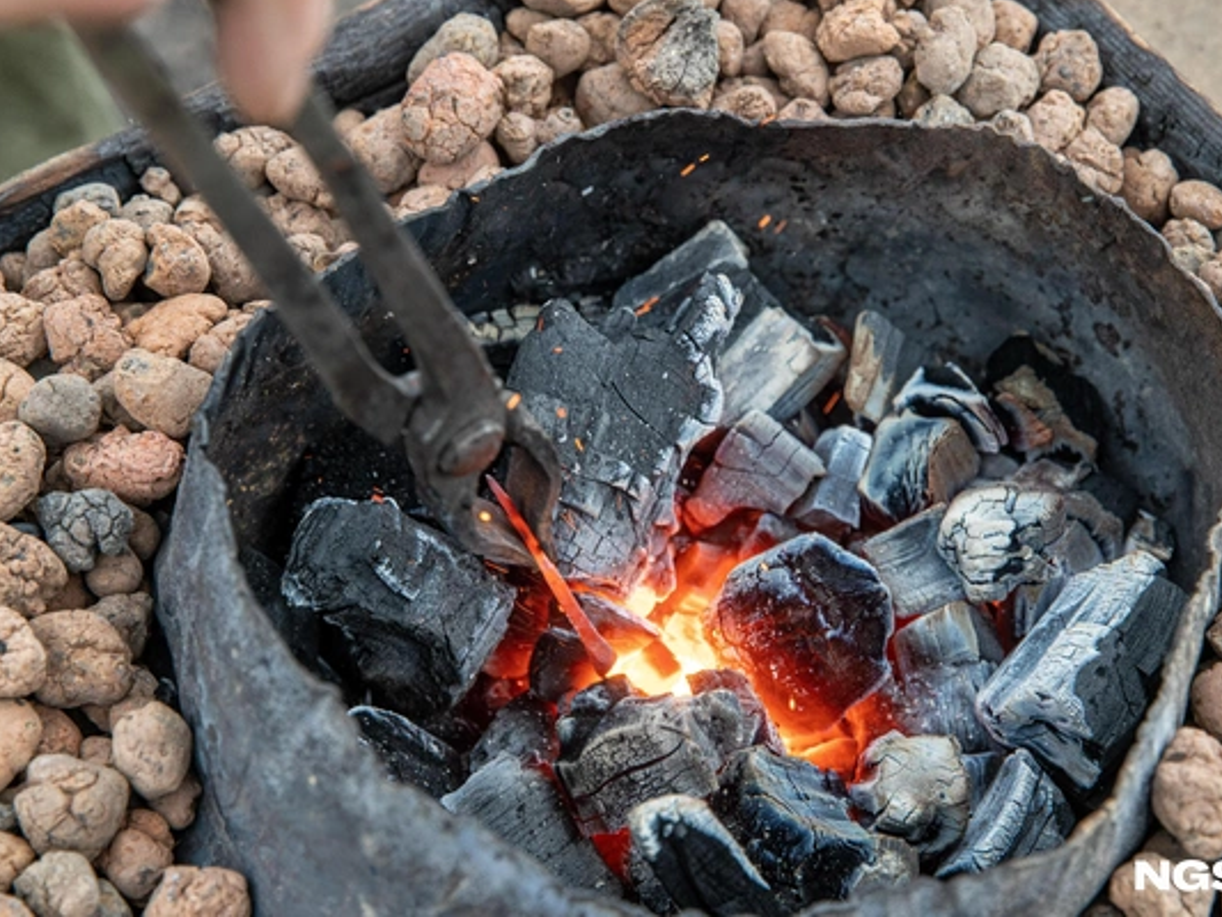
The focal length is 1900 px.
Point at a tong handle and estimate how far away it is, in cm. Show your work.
Location: (255, 237)
Edge pixels: (81, 26), (397, 439)
Size in the image = √((397 - 81)² + (439 - 26)²) = 520 px
True size ≈ 9.7 cm
Distance = focal length · true size / size in the image = 1900 · 9.7 / 520 = 35.4 cm
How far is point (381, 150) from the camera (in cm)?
56.5
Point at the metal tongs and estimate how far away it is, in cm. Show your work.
Location: (416, 296)
Edge pixels: (118, 26), (549, 535)
Size in the image = √((549 - 118)² + (535 - 26)²) = 667 px
True size ≈ 13.3 cm
Distance = focal length · true size / size in the image = 1900 · 13.3 / 667 = 37.9 cm
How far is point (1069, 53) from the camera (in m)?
0.590
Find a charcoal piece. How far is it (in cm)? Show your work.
Location: (622, 425)
Edge pixels: (588, 583), (707, 276)
Size in the image = √((707 - 588)² + (583 - 276)²) = 329 px
True size ≈ 8.9 cm
Distance = focal length · true size / size in the image = 1900 · 8.9 / 329 = 51.4 cm
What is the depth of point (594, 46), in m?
0.590
